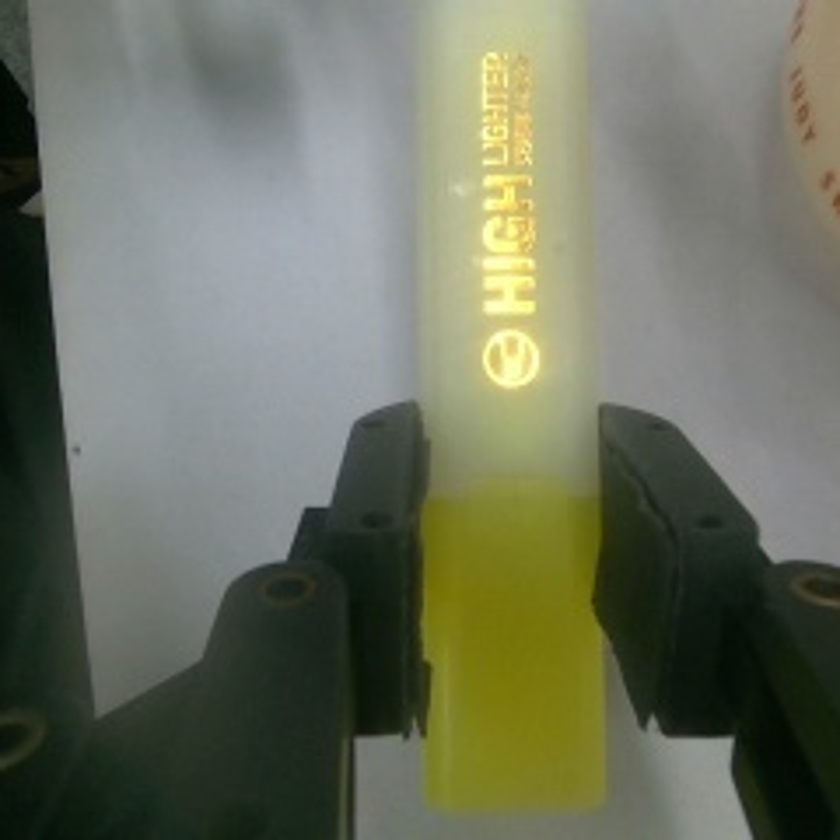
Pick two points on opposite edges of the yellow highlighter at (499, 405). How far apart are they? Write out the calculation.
Actual size ≈ 1.9 cm
Edges: (426, 407), (594, 403)
Apparent size = √((594 − 426)² + (407 − 403)²) = 168 px
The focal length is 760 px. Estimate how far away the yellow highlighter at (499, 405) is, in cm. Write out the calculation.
Depth = focal length × actual size ÷ apparent size = 760 × 1.9 ÷ 168 = 8.6 cm
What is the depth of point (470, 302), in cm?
8.6
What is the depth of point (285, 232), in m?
0.159
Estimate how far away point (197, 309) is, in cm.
15.8
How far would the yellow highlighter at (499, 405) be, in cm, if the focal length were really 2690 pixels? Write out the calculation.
Depth = focal length × actual size ÷ apparent size = 2690 × 1.9 ÷ 168 = 30.4 cm
